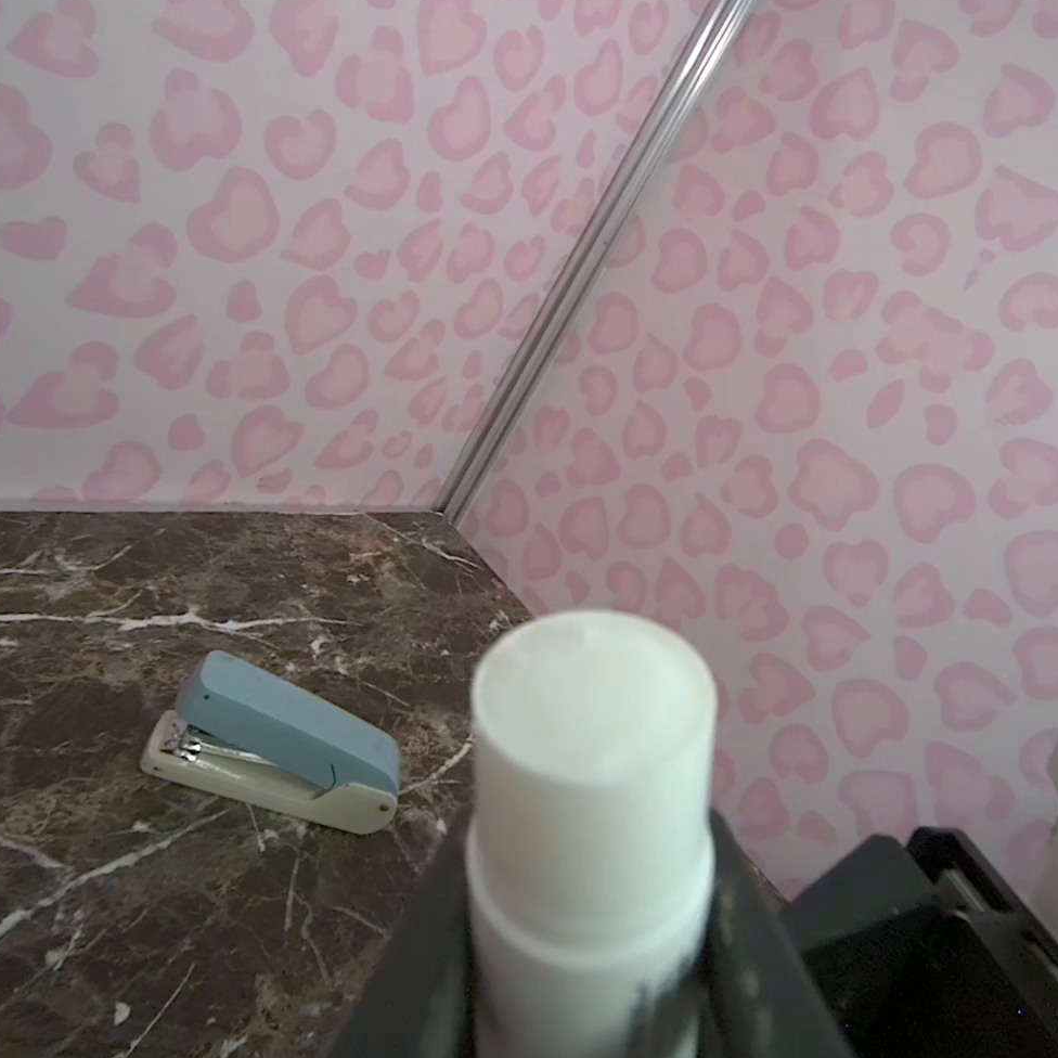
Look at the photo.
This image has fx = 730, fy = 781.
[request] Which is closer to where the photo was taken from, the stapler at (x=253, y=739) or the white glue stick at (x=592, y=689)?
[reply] The white glue stick
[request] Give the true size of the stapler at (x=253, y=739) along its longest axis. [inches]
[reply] ~5.4 inches
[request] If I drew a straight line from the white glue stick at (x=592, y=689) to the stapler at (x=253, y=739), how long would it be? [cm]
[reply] ~43.9 centimeters
